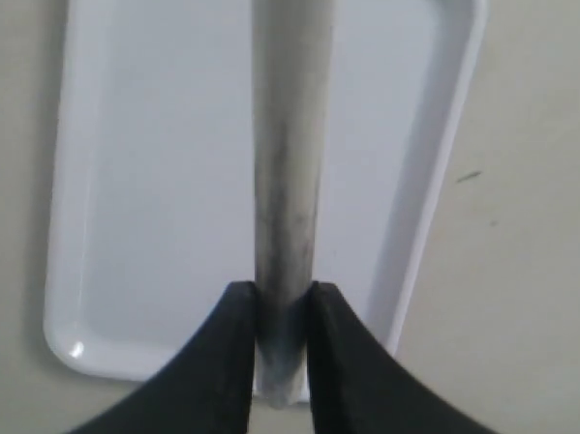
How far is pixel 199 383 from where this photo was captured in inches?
2.92

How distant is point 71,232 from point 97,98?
74 millimetres

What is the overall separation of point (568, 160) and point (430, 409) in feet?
0.795

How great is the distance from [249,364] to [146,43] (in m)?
0.193

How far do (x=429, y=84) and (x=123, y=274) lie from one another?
197 millimetres

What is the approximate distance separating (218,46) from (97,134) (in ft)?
0.258

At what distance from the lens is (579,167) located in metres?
0.265

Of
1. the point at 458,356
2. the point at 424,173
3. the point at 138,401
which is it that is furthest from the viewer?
the point at 458,356

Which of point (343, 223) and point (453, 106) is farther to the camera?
point (343, 223)

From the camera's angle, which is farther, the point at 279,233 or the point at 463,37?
the point at 463,37

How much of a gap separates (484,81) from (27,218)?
0.842ft

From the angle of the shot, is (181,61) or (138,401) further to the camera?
(181,61)

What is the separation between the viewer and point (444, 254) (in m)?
0.278

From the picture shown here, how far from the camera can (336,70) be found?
0.801ft

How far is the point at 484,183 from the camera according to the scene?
26.6cm

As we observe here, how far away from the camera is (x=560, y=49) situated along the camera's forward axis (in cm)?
24.8

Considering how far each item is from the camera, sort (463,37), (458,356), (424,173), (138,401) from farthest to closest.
(458,356) → (424,173) → (463,37) → (138,401)

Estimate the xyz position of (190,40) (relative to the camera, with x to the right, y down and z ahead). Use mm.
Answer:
(-51, -90, 238)

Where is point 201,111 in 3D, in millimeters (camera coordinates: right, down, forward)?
(-46, -56, 248)

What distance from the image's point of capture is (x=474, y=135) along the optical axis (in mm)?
258

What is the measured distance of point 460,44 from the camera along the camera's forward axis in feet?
0.787

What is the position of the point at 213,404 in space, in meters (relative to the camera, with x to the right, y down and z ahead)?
(-0.011, 0.026, 0.068)

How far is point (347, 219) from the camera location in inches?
10.52
